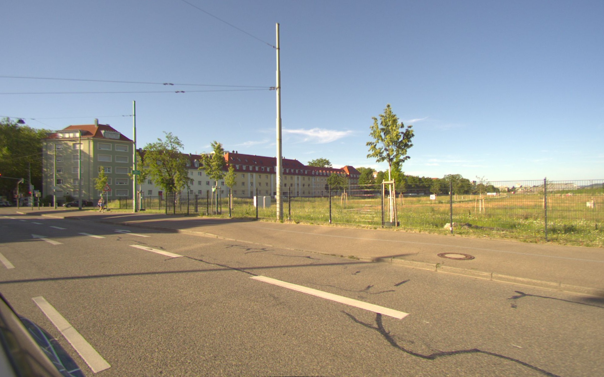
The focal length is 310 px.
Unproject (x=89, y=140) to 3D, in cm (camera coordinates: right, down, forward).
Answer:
(-5199, -1135, 7840)

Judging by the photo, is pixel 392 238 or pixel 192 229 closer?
pixel 392 238

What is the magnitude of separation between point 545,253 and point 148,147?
245ft

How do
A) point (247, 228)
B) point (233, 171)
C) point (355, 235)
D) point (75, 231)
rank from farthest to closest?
point (233, 171), point (75, 231), point (247, 228), point (355, 235)

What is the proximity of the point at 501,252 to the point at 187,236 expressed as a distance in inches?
430

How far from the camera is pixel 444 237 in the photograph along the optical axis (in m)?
10.1

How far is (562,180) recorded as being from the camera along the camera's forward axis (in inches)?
341

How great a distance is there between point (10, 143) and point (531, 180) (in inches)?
3968

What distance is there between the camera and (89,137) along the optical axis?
7998 cm

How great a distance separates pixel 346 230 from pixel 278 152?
18.8 feet

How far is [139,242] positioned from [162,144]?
6705 cm

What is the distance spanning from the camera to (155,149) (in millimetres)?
70210

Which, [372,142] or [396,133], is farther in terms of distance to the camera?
[372,142]

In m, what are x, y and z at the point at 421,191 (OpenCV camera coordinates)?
(4.42, 0.13, 11.22)

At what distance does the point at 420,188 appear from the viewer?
11.1 meters

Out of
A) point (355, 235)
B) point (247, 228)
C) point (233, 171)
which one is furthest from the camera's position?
point (233, 171)

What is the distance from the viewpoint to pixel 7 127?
78734mm

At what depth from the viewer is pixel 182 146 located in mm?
72637

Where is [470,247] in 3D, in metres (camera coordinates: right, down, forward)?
(4.67, 1.58, 8.49)

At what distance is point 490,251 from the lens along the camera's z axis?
7870 millimetres

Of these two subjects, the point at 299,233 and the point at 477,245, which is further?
the point at 299,233

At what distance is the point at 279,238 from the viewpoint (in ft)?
36.9

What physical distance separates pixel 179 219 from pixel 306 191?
10.2m
